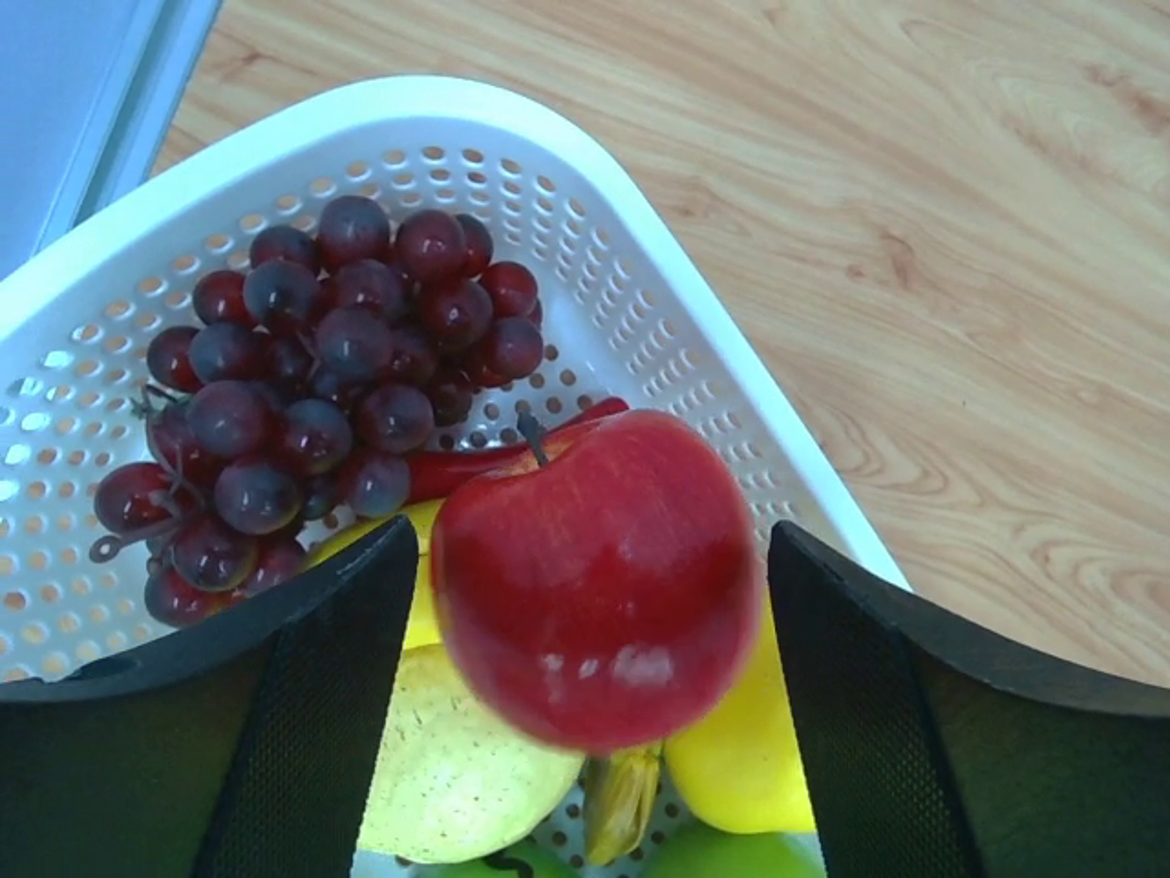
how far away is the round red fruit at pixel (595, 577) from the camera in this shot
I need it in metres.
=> 0.129 m from the camera.
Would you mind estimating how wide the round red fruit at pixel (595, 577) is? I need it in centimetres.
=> roughly 6.7 cm
